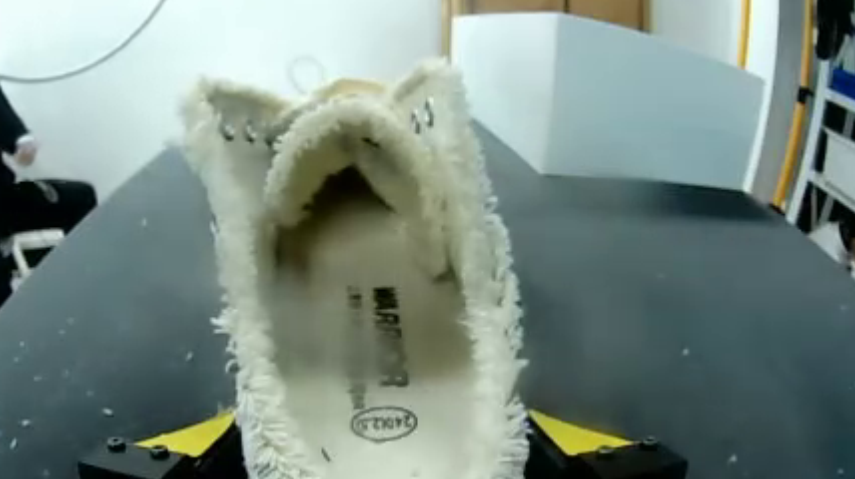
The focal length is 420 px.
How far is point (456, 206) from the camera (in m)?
0.111
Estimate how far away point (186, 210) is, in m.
0.279
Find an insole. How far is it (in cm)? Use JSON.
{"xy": [374, 362], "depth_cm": 12.9}
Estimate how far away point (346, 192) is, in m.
0.173
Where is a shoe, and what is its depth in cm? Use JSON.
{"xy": [370, 318], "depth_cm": 14.4}
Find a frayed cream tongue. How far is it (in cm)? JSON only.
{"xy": [356, 132], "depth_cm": 12.7}
